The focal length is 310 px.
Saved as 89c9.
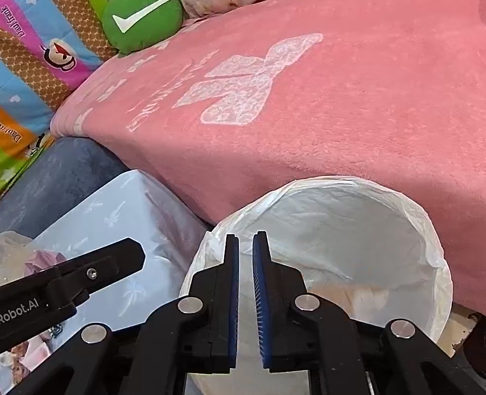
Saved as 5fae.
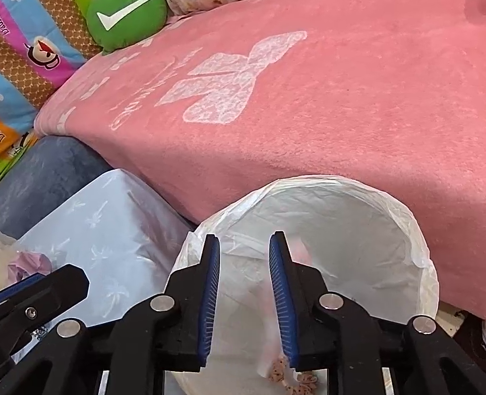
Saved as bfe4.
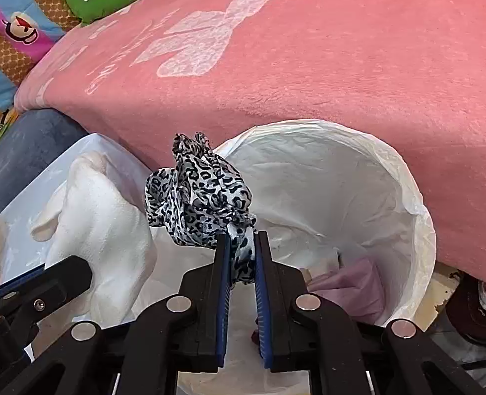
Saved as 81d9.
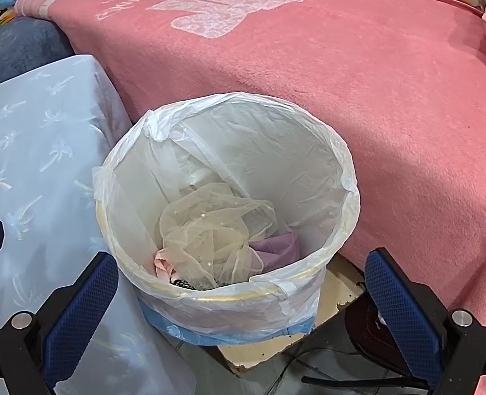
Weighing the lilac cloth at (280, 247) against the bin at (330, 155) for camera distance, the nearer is the bin.
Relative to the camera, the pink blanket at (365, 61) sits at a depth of 0.36 metres.
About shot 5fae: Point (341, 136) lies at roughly 0.30 metres from the camera.
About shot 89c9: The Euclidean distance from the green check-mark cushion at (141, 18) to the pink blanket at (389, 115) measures 1.13 metres.
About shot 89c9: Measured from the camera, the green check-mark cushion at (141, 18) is 1.04 metres away.
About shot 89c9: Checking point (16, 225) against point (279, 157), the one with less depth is point (279, 157).
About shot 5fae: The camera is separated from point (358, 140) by 0.29 metres.
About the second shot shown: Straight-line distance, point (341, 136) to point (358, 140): 0.02 metres.
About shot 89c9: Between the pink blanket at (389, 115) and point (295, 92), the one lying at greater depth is point (295, 92).
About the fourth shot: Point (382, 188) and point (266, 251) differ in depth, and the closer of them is point (382, 188).
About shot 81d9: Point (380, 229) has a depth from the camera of 0.34 metres.
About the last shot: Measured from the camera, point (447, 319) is 0.07 metres away.
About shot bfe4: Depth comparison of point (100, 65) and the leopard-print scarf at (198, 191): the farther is point (100, 65).
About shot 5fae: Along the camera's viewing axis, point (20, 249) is 0.45 metres out.
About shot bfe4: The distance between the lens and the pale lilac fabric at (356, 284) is 0.30 metres.
